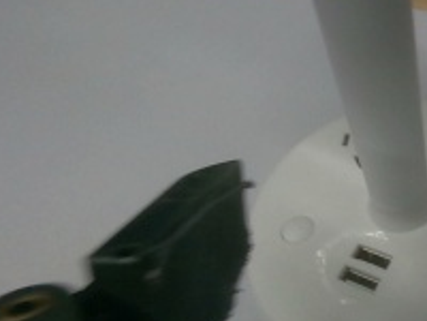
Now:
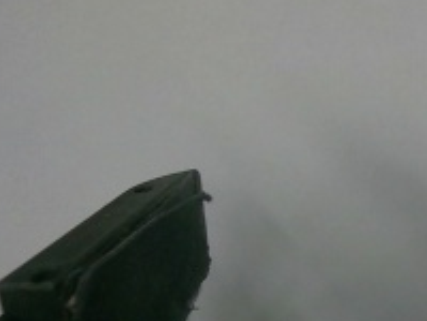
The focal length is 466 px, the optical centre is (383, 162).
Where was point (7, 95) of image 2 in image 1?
out of view
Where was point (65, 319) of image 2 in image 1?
on the gripper
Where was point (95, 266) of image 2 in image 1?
on the gripper
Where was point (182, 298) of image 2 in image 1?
on the gripper
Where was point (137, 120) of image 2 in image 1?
out of view
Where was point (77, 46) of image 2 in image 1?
out of view
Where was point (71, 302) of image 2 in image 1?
on the gripper
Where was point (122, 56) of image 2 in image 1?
out of view
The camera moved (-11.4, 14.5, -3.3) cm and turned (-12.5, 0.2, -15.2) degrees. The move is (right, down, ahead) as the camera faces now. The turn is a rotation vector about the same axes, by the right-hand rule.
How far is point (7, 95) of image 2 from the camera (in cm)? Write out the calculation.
Match in image 1: out of view, so can't triangulate
Depth by eye ≈ 14.4 cm
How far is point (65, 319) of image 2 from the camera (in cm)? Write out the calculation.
Match in image 1: it moves with the camera, so can't triangulate
Depth by eye ≈ 5.5 cm
